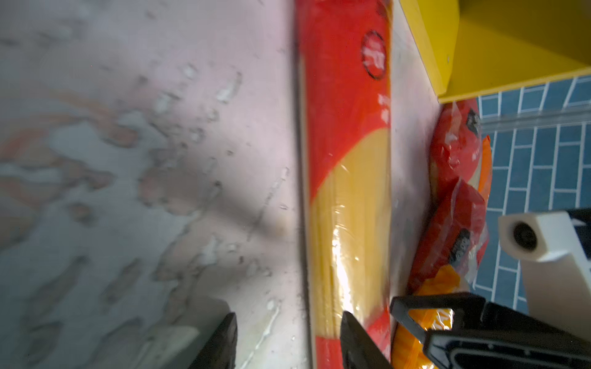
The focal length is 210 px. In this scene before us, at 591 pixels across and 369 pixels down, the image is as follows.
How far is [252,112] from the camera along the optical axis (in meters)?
0.10

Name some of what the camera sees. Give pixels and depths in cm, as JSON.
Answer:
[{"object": "pack", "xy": [349, 159], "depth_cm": 10.6}]

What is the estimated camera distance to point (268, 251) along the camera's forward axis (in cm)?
10.9

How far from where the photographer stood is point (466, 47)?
291 millimetres

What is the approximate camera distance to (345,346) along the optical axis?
8.2 cm

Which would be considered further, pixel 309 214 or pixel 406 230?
pixel 406 230

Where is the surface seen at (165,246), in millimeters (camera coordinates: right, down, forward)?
(-44, 15, 75)

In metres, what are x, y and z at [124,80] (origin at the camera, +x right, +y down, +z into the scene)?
(-0.050, -0.035, 0.064)

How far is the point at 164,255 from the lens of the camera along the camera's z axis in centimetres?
7.5

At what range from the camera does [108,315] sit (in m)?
0.07

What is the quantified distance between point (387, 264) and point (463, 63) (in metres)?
0.32

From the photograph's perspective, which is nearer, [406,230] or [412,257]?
[406,230]

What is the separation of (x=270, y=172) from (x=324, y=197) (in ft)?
0.10

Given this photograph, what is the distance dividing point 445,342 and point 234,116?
182mm

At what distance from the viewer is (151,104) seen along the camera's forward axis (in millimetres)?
69

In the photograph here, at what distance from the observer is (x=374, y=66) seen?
0.346 feet

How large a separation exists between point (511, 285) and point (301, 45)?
0.79 m

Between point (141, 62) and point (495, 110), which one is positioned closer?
point (141, 62)
